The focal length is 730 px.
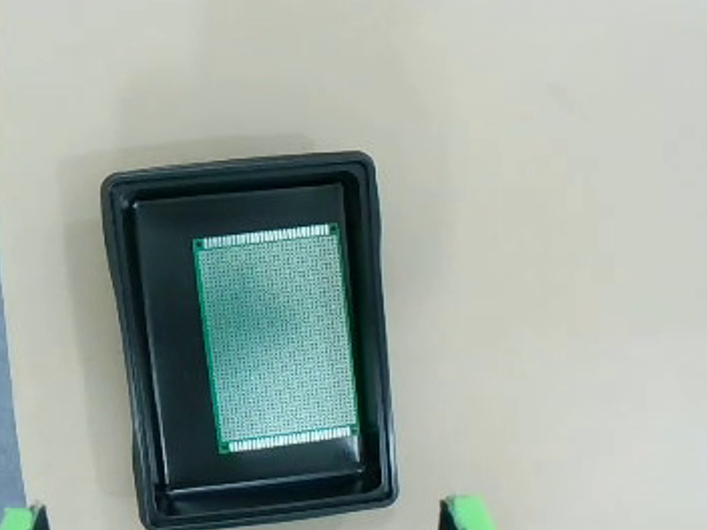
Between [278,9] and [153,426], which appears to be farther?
[278,9]

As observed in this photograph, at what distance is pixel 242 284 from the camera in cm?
38.6

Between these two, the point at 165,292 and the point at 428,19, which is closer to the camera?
the point at 165,292

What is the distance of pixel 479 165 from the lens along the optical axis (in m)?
0.417

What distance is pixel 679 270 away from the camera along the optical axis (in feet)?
1.483

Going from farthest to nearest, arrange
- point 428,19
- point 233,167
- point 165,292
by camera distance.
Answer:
1. point 428,19
2. point 165,292
3. point 233,167

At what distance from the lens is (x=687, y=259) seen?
0.453 metres

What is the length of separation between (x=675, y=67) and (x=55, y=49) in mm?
391

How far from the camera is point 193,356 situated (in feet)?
1.252

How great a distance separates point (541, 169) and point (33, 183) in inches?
11.52

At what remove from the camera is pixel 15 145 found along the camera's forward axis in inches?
14.12

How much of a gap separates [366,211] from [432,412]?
12.9 cm

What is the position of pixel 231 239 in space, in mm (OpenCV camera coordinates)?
(-65, -14, 383)

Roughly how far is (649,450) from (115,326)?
1.154 feet

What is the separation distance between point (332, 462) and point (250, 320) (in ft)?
0.311

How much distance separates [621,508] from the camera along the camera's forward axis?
0.450 meters

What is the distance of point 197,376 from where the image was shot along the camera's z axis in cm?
38.3

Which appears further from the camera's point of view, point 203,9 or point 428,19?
point 428,19

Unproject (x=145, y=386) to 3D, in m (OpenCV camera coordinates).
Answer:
(-0.105, 0.062, 0.355)

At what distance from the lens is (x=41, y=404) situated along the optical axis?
366mm

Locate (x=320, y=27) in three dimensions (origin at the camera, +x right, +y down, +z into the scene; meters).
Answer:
(-0.016, -0.134, 0.394)

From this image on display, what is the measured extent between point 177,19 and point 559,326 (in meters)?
0.286

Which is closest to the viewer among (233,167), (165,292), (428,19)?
(233,167)
